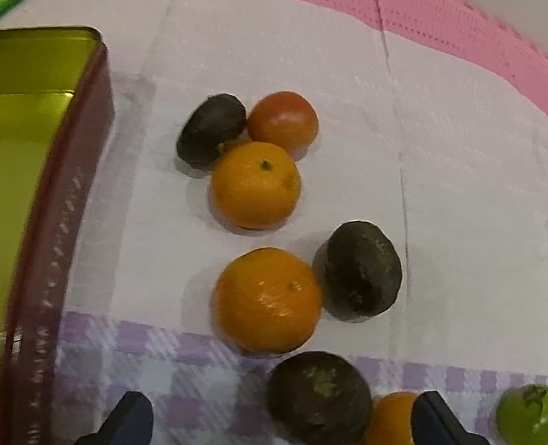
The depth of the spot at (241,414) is 5.4 inches.
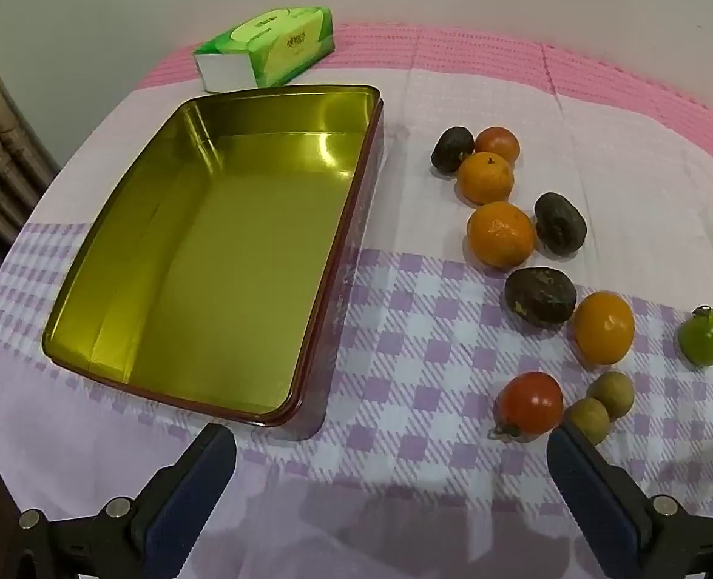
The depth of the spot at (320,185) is 10.4 inches.
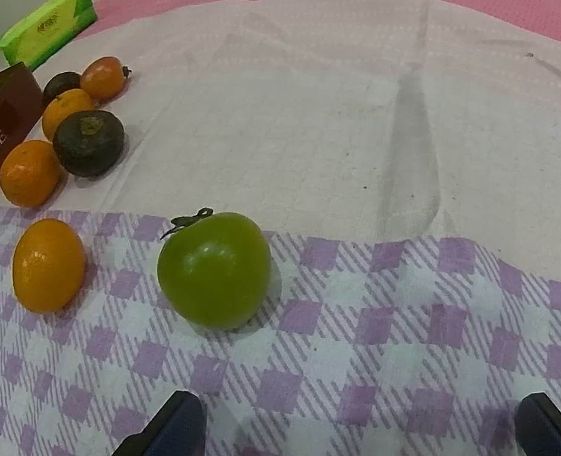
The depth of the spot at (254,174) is 6.4 inches.
